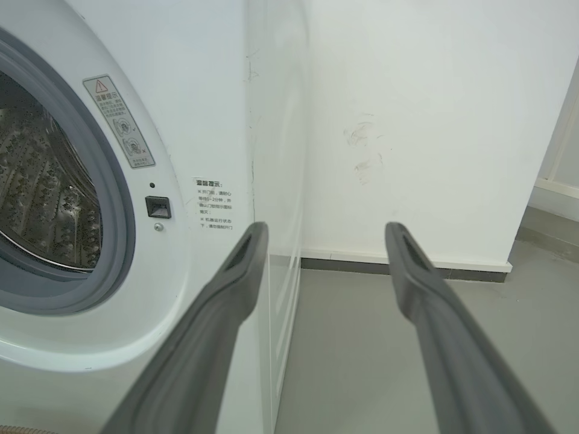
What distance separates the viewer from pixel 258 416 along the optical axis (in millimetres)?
418

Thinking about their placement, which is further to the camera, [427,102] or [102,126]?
[427,102]

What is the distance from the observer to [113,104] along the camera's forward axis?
271 mm

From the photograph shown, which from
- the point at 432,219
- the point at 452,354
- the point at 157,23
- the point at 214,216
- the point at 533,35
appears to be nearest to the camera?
the point at 452,354

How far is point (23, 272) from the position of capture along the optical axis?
1.484 ft

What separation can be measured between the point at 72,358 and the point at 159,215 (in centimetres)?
28.7

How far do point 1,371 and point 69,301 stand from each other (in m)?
0.206

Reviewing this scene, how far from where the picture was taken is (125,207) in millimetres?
318

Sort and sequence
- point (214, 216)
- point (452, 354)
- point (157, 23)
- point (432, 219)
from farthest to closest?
point (432, 219)
point (214, 216)
point (157, 23)
point (452, 354)

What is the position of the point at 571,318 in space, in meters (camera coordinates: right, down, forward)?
(0.829, 0.302, 0.770)

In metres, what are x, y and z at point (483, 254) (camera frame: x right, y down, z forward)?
(0.630, 0.124, 0.903)

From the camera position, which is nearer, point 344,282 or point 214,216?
point 214,216

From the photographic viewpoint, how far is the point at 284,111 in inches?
15.60

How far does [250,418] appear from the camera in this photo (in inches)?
16.61

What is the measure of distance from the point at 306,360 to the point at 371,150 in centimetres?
58.6

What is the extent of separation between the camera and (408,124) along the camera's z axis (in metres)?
0.794

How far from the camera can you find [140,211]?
12.45 inches

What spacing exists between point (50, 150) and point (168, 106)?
59.9 centimetres

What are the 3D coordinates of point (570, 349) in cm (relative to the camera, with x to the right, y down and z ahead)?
(73.2, 35.0, 67.9)

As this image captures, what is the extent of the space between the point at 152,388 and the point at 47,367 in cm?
51.2

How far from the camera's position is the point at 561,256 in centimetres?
105.1

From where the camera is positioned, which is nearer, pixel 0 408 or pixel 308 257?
pixel 0 408

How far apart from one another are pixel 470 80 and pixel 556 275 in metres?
0.784
